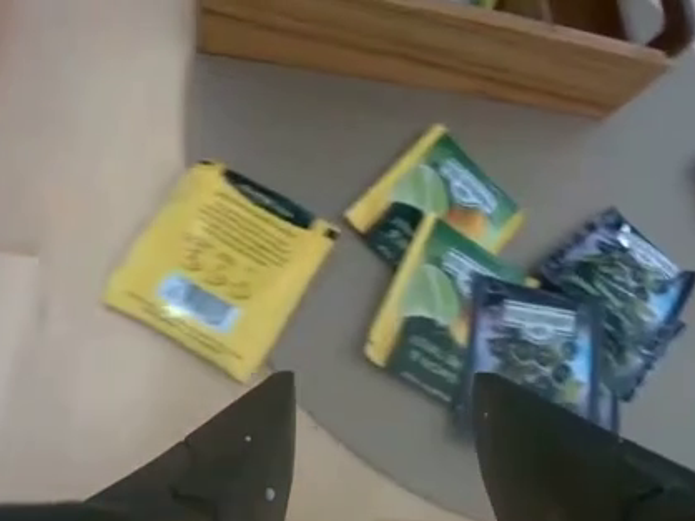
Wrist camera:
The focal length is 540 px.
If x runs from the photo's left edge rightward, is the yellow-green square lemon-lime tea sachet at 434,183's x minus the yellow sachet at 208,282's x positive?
yes

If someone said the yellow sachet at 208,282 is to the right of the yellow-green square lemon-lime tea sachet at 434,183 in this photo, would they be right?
no

